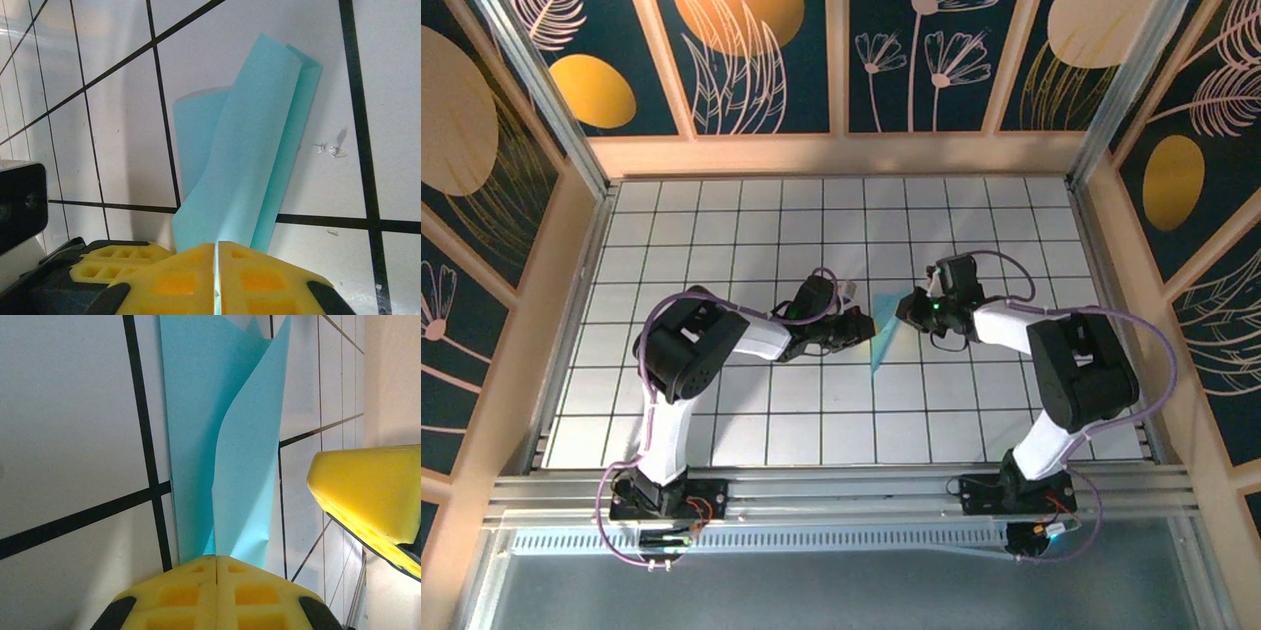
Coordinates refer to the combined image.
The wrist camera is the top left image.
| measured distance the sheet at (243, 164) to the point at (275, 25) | 5.6 centimeters |
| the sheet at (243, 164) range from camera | 10.9 centimeters |
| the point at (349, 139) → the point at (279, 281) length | 5.4 centimeters |
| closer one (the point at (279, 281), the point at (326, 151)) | The point at (279, 281) |
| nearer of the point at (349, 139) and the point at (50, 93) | The point at (349, 139) |
